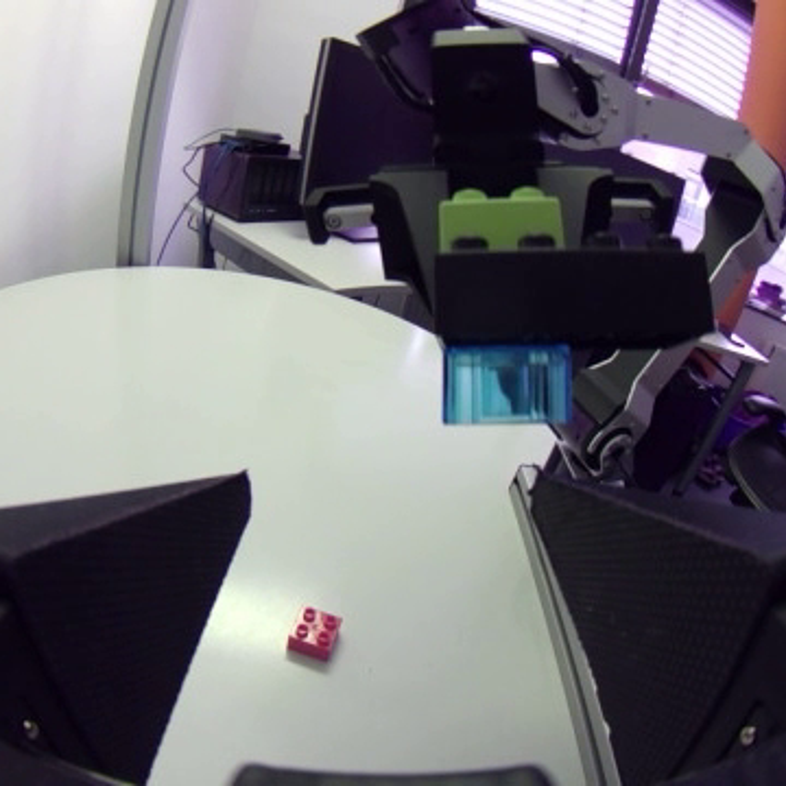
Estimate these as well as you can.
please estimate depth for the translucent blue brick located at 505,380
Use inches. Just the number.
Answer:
4.2
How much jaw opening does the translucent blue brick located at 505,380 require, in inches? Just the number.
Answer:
0.7
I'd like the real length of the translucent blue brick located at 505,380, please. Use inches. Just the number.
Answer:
1.1
